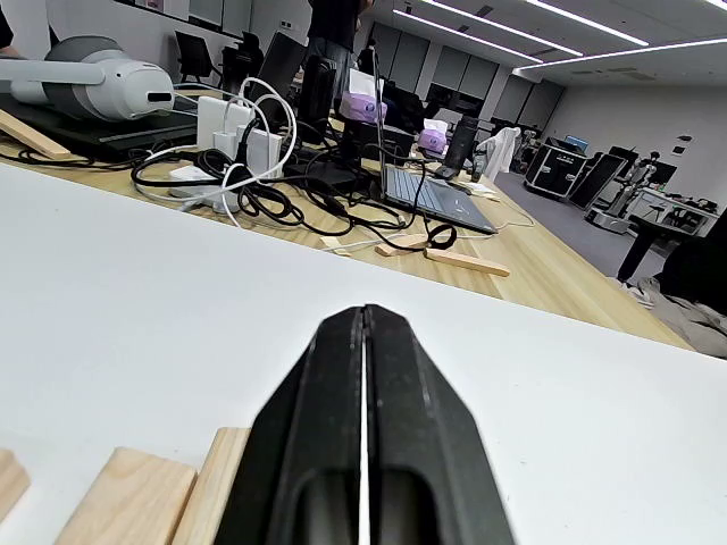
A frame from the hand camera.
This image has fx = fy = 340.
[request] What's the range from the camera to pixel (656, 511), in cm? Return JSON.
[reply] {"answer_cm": 21.6}
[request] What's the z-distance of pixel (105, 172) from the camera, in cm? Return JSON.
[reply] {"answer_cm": 44.3}
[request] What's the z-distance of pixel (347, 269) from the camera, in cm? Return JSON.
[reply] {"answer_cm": 37.9}
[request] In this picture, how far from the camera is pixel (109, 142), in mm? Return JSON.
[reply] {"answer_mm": 462}
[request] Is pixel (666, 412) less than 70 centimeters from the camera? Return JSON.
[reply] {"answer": true}
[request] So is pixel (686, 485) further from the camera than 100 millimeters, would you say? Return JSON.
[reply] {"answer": true}
